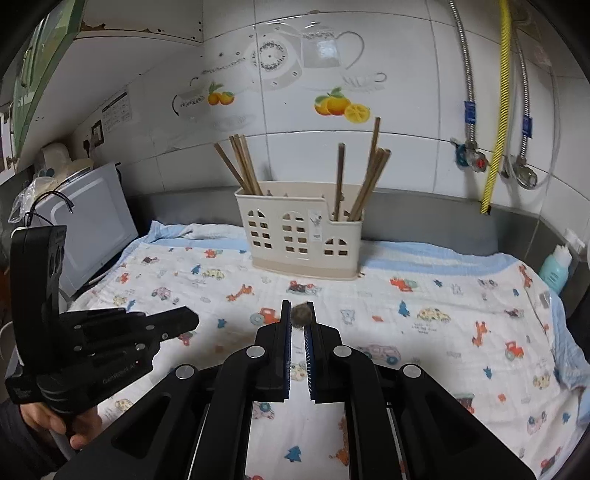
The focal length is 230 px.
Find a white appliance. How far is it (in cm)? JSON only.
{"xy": [101, 227], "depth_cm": 43.4}
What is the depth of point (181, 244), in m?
0.511
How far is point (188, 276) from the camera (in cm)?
40.6
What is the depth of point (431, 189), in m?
0.373
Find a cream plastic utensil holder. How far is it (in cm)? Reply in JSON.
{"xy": [291, 234], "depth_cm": 34.3}
